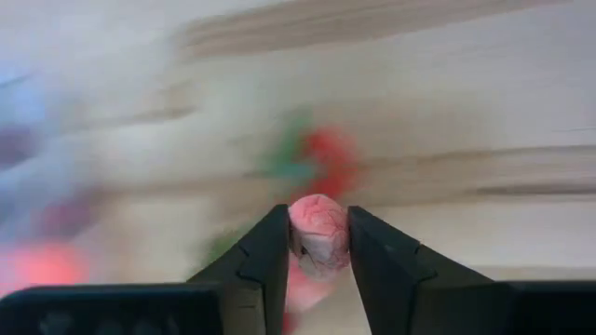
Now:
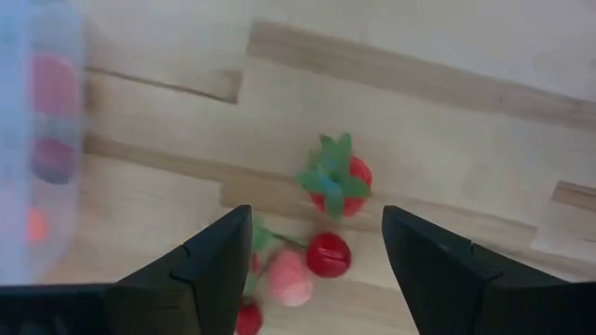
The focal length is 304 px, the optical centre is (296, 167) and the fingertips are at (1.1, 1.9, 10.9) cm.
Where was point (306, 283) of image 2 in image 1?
[317, 278]
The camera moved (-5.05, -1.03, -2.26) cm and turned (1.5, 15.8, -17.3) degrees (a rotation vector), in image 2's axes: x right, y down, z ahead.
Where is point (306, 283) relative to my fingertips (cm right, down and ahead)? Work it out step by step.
In image 1: (317, 278)
Lens distortion: small
Corrected for the turn = (317, 278) rotated by (-1.5, -15.8, 17.3) degrees = (196, 279)
Disparity in x = 196 - 306 = -110 px
Pixels from centre = 196 - 296 = -100 px
Depth = (focal length · move right - pixels from centre · move ahead) / disparity = (304 · (-5.05) - (-100) · (-2.26)) / (-110) = (-1535.2 - 226) / (-110) = -1761.2 / (-110) = 16.0 cm
Right of the camera = (x - centre x) · depth / focal length = (306 - 296) · 16.0 / 304 = 0.5 cm
Down from the camera = (y - centre y) · depth / focal length = (283 - 167) · 16.0 / 304 = 6.1 cm
Offset = (right, down, depth) - fingertips = (0.5, 6.1, 16.0) - (1.1, 1.9, 10.9) = (-0.6, 4.2, 5.1) cm
If I closed now, would that point be between the fingertips? no
